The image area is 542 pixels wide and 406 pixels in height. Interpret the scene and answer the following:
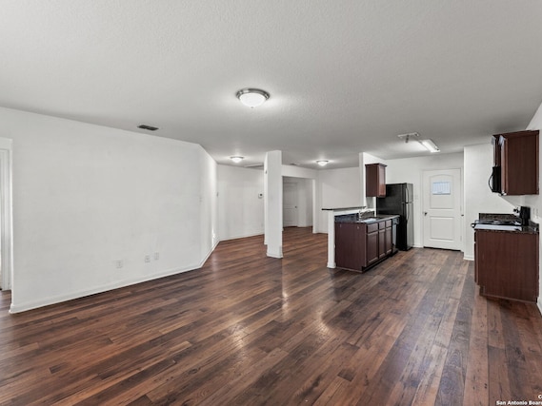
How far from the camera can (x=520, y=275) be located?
131 inches

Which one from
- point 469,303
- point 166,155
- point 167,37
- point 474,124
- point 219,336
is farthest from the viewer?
point 166,155

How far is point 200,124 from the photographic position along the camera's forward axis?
3.85m

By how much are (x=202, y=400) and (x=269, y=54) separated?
248cm

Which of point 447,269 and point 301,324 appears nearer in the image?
point 301,324

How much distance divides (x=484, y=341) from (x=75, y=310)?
443 centimetres

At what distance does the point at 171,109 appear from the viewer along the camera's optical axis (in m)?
3.25

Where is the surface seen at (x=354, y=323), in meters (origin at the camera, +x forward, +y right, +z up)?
(2.81, 0.89, -1.28)

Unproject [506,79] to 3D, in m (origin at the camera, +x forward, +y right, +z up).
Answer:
(2.45, 2.19, 1.15)

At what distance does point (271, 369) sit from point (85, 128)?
3.90 metres

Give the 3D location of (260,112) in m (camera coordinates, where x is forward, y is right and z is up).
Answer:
(3.38, -0.13, 1.15)

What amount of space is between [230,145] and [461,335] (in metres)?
4.53

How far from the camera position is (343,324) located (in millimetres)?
2797

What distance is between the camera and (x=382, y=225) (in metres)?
5.47

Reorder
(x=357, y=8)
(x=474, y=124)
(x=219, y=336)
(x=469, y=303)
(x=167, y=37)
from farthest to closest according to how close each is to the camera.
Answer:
(x=474, y=124) > (x=469, y=303) > (x=219, y=336) > (x=167, y=37) > (x=357, y=8)

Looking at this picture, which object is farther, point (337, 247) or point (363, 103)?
point (337, 247)

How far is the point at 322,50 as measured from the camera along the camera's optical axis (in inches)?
77.2

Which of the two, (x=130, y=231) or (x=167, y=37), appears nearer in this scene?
(x=167, y=37)

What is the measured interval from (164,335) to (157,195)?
2.58m

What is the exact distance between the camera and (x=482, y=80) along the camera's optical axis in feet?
8.10

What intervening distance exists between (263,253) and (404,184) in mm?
3845

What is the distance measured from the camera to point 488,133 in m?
4.49

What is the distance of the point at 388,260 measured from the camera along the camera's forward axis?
5629 mm
